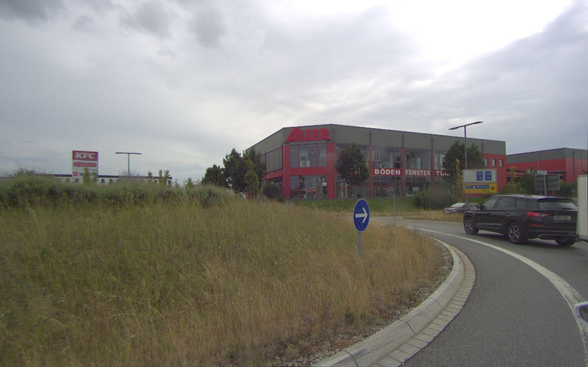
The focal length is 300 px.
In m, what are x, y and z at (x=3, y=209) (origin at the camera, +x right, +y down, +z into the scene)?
(-6.67, 0.52, 6.87)

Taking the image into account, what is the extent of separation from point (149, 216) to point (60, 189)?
2.27m

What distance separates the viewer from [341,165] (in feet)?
123

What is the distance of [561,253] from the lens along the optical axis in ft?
25.7

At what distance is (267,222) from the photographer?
7464 millimetres

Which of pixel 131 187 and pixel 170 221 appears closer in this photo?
pixel 170 221

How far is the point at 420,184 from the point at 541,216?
45.7m

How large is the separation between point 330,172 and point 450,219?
81.1 ft

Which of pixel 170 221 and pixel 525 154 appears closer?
pixel 170 221

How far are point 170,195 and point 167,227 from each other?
3.27m

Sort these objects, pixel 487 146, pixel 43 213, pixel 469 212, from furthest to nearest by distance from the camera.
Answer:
pixel 487 146, pixel 469 212, pixel 43 213

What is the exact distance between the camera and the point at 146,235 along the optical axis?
5.81 meters

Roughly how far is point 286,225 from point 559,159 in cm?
8871

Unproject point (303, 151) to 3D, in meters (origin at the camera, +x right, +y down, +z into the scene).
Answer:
(1.08, -5.26, 48.21)

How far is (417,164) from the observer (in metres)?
52.5

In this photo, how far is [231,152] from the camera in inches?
1905

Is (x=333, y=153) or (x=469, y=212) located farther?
(x=333, y=153)

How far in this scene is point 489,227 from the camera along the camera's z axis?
37.9 feet

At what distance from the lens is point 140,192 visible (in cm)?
880

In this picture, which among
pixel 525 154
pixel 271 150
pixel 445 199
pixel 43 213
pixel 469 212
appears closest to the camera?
pixel 43 213

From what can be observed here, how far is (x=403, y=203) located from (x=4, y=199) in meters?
40.2

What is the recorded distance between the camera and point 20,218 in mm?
6279

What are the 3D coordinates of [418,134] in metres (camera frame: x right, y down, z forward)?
(20.92, -8.39, 51.70)
